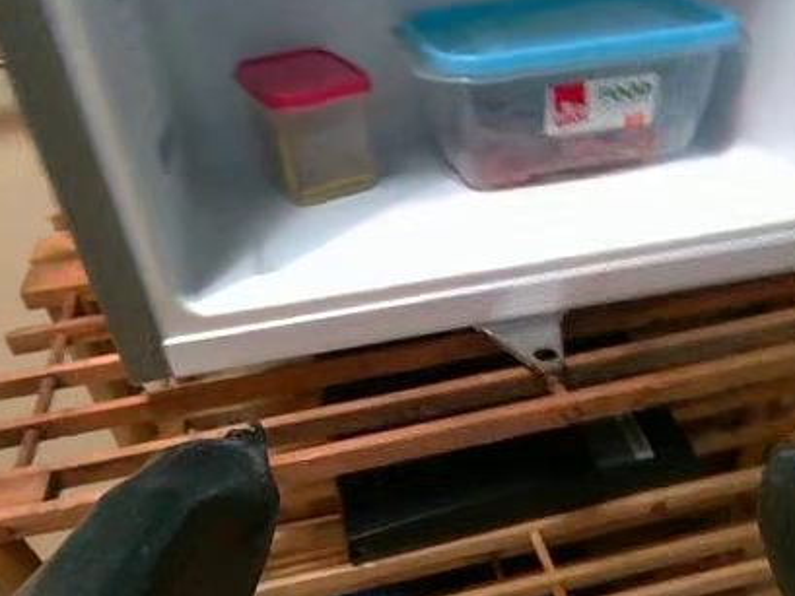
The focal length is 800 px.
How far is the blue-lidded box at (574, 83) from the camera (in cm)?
46.8
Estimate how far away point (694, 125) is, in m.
0.486
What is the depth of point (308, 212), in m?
0.459
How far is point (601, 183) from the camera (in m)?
0.467
